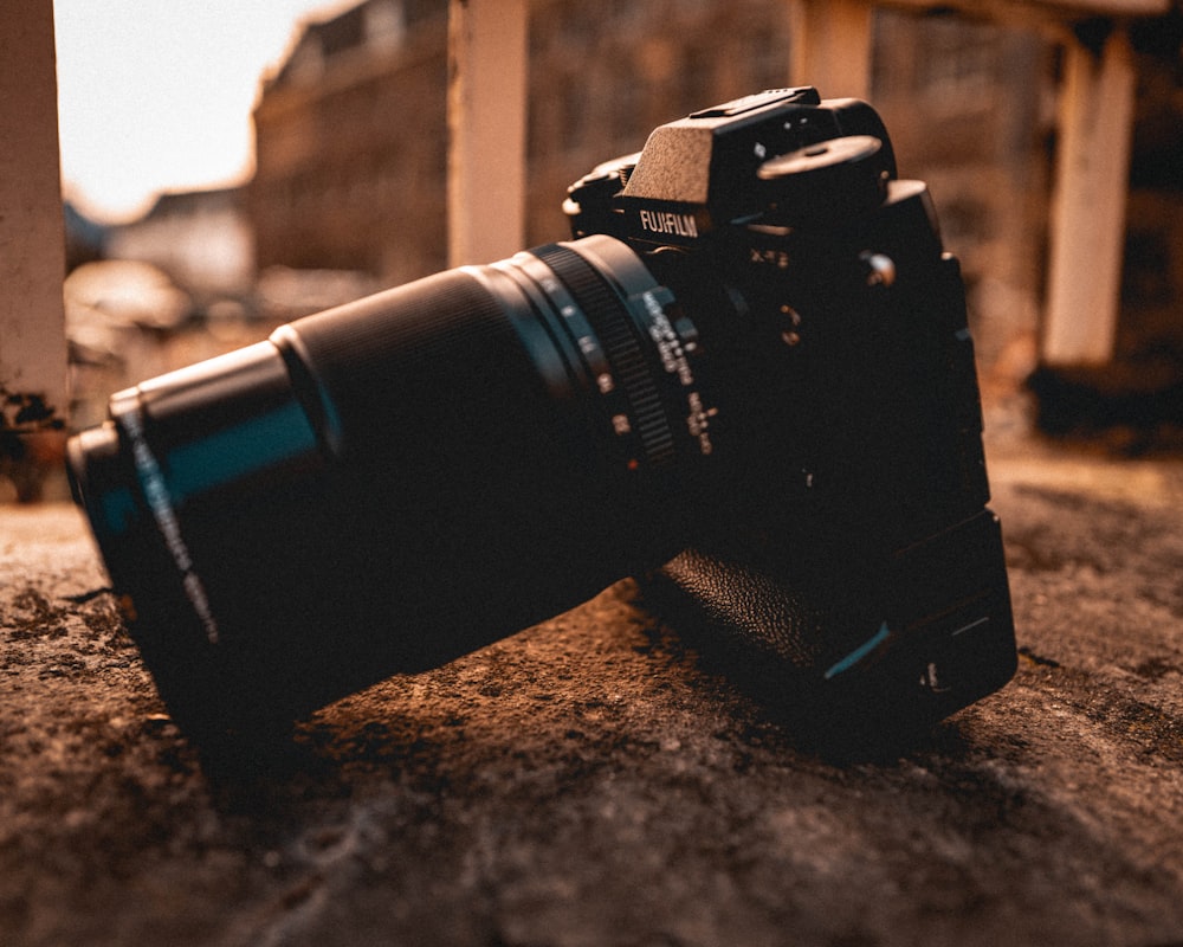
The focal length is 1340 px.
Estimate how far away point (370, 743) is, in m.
0.27
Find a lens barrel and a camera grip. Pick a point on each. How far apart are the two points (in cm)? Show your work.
Lens barrel: at (394, 482), depth ≈ 25.1 cm
Camera grip: at (852, 623), depth ≈ 26.8 cm
Difference in the image plane ≈ 9.3 cm
Depth difference = 26.8 - 25.1 = 1.7 cm
Distance = sqrt(difference in the image plane^2 + depth difference^2) = sqrt(9.3^2 + 1.7^2) = 9.5 cm
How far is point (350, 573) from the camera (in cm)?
25.1
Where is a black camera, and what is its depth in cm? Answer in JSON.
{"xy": [587, 443], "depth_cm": 26.3}
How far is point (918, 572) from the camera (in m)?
0.27
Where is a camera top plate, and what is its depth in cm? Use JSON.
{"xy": [734, 158], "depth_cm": 27.2}
